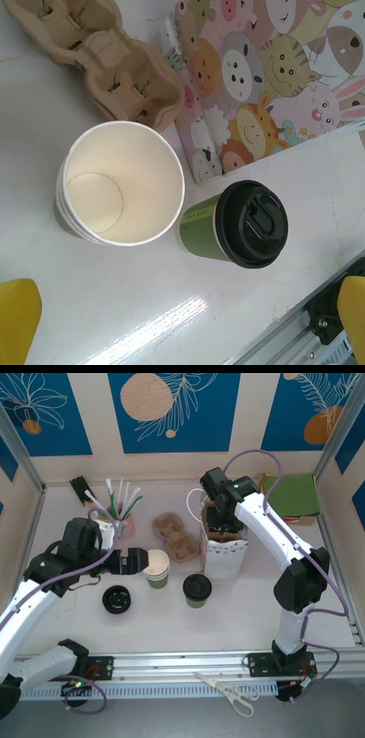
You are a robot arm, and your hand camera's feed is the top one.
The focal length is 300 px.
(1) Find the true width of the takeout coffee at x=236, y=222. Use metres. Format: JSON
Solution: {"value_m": 0.116}
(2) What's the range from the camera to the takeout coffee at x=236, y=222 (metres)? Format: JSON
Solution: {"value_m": 0.274}
